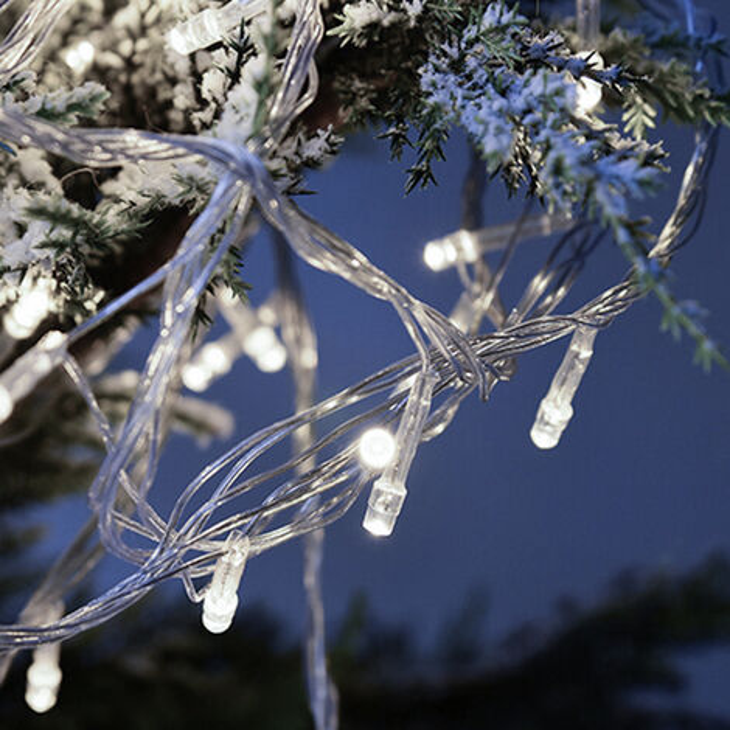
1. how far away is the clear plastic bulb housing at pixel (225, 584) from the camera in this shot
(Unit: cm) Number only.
20.5
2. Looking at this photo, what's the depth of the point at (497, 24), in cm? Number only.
20.2
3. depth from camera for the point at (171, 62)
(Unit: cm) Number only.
23.0
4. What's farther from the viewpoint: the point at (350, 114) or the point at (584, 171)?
point at (350, 114)
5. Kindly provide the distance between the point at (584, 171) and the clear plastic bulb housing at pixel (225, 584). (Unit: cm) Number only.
9.3
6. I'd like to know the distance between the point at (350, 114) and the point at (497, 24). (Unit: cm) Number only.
4.7
